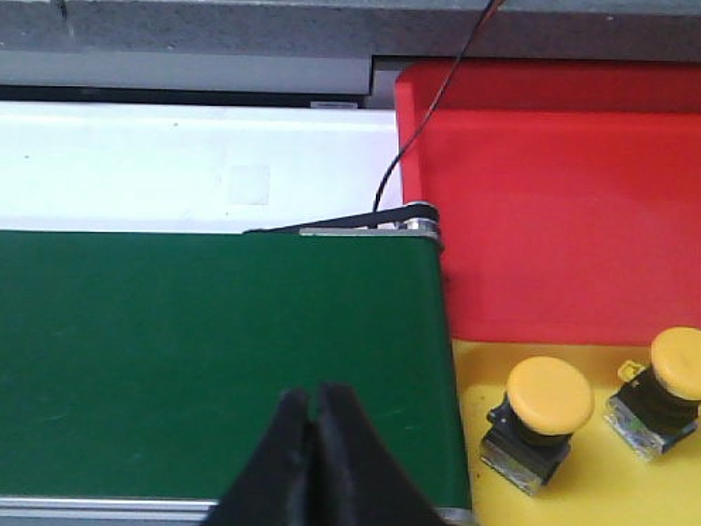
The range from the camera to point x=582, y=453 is 38.7cm.
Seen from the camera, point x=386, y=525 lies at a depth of 7.4cm.
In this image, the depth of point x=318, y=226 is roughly 40.6cm.
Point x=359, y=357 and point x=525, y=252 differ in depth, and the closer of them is point x=359, y=357.
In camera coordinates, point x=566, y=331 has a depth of 40.1cm.
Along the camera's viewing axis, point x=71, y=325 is 33.9cm out.
